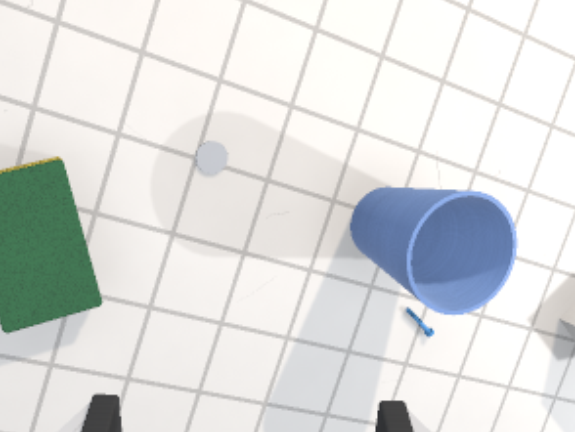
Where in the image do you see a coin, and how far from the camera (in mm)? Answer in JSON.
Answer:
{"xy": [212, 157], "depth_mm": 457}

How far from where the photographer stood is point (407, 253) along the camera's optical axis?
1.346 ft

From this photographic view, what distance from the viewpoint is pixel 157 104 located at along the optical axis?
0.44 metres

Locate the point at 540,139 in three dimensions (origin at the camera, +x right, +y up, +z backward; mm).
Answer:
(202, 61, -555)

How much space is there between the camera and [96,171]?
0.43 m

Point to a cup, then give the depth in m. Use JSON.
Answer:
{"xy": [444, 247], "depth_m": 0.491}

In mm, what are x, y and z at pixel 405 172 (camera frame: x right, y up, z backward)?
(89, 33, -516)

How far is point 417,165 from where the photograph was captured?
51.9cm

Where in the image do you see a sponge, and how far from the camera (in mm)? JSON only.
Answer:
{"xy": [30, 243], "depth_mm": 402}

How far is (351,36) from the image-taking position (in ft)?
1.57

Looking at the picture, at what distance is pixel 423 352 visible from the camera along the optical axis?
55.3 cm

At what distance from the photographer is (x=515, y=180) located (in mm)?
554

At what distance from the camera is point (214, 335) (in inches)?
19.05
